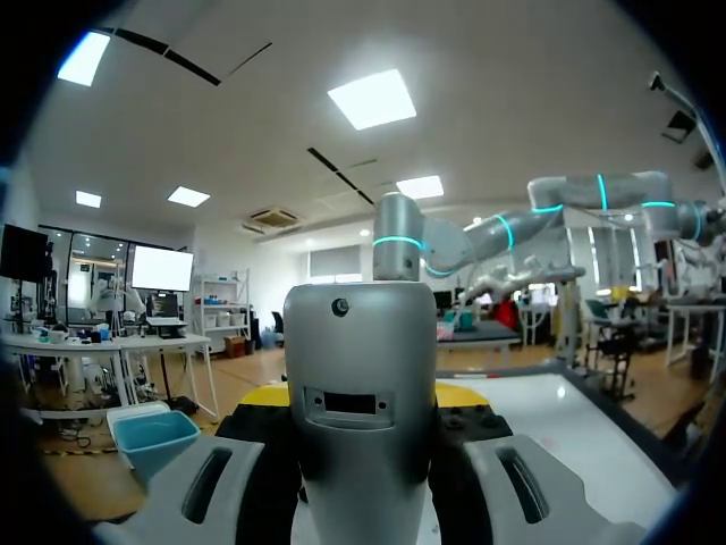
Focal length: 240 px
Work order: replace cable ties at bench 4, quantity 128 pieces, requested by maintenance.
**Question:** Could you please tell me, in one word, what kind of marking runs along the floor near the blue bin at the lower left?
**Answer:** Stripes

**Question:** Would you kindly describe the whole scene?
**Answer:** This is a wide fisheye view of a bright robotics lab or workshop with ceiling light panels. A grey robot arm with glowing cyan rings stretches across the right side, above a white work surface. On the left are white desks with monitors, a set of shelves and a blue bin on the floor.

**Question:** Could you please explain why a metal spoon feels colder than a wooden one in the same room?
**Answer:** Metal conducts heat away from your hand faster than wood does, so it feels colder even at the same temperature.

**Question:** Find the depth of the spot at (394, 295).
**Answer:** 0.2 feet.

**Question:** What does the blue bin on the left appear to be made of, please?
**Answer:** Plastic, it seems

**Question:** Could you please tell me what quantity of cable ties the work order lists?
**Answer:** The work order lists 128 pieces.

